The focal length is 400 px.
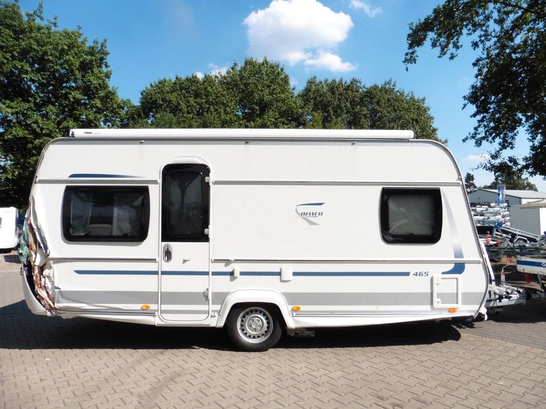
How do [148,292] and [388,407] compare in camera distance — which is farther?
[148,292]

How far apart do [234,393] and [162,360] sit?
140cm

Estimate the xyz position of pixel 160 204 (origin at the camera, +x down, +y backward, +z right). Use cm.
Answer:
(0, -526, -148)

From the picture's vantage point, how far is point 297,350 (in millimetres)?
5465

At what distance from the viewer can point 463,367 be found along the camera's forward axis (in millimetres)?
4844

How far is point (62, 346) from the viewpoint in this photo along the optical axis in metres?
5.74

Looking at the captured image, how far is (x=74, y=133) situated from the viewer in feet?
17.9

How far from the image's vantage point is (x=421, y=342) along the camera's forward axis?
18.9ft

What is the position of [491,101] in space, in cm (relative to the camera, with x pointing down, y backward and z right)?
(-317, -1231, 670)

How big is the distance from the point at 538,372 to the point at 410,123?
3208 centimetres

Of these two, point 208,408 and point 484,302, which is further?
point 484,302

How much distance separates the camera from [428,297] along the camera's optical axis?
205 inches

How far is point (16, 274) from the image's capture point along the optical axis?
13.6 meters

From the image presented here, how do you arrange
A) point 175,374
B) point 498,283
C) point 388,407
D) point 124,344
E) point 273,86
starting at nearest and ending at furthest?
point 388,407 < point 175,374 < point 124,344 < point 498,283 < point 273,86

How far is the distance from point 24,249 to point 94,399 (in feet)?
7.82

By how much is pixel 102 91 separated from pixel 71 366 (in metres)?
17.4

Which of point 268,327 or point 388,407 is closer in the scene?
point 388,407

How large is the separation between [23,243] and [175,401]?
10.1 feet

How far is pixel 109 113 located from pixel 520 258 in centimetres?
1892

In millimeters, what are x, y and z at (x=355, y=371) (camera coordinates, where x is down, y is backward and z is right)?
(1981, -4738, 979)

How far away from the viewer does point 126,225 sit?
529 cm

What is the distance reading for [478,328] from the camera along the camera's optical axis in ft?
21.1

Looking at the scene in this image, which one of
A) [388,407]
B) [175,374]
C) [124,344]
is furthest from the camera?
[124,344]
